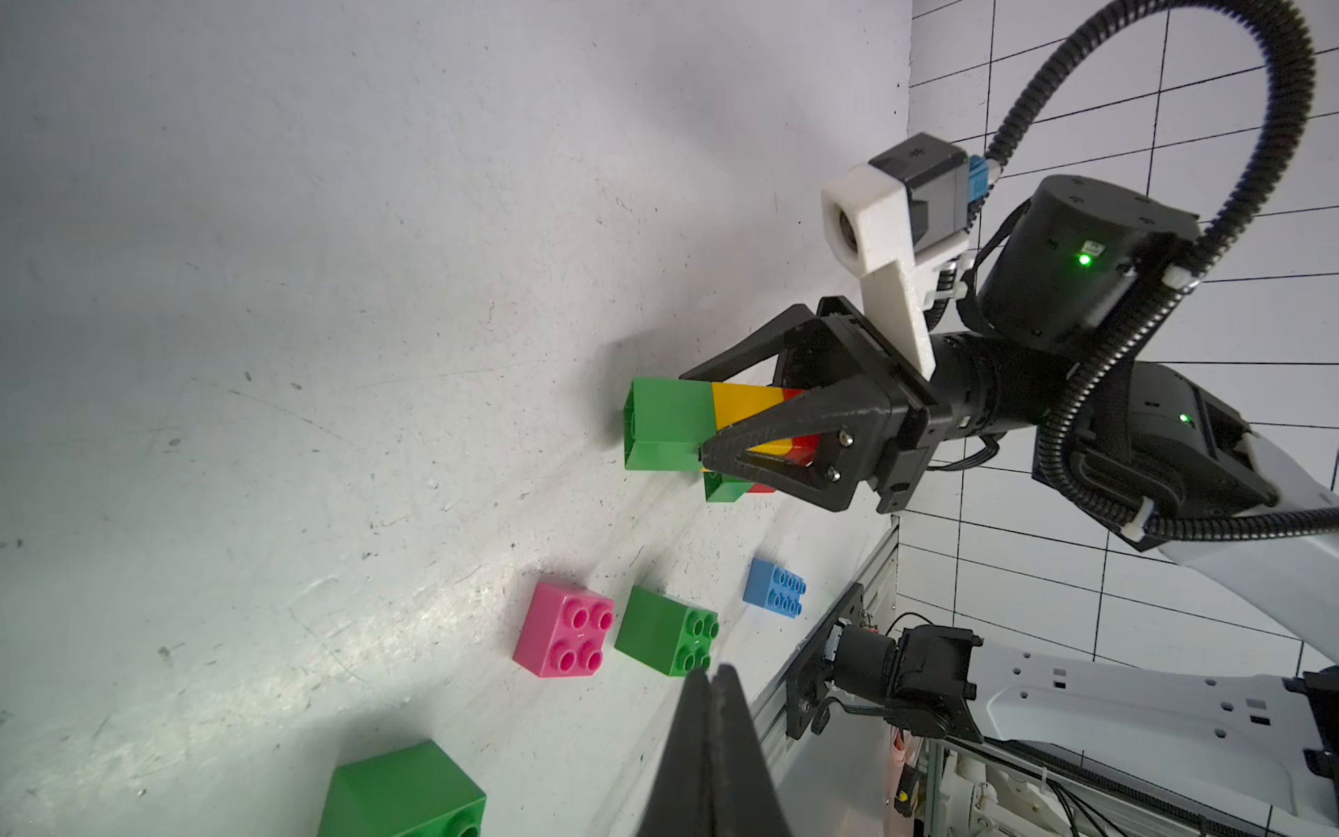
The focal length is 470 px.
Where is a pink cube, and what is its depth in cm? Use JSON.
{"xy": [569, 620], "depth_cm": 19.5}
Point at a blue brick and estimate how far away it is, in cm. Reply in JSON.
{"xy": [774, 588], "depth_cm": 36.2}
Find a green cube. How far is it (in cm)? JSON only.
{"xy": [397, 794], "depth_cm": 14.5}
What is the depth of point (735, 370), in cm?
24.5
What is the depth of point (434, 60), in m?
0.16
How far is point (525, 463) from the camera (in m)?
0.20
